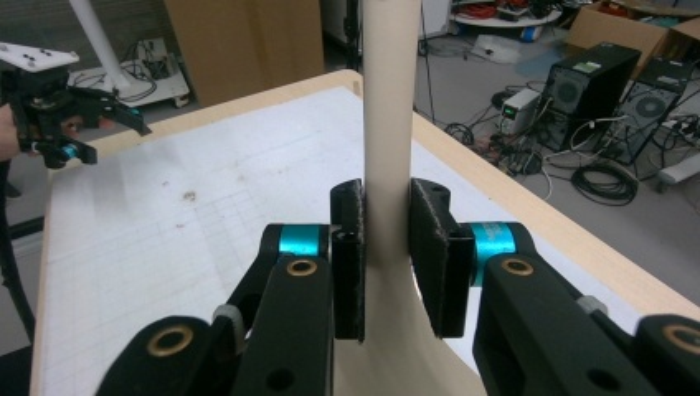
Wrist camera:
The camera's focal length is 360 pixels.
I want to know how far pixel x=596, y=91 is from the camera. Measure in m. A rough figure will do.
1.43 m

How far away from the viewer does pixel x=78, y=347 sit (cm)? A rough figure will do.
33 cm

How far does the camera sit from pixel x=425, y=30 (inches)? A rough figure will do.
96 in

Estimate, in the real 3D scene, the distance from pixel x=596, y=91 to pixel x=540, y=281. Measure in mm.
1722 mm

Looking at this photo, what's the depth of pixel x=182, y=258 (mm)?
407 mm

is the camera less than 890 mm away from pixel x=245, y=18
nope

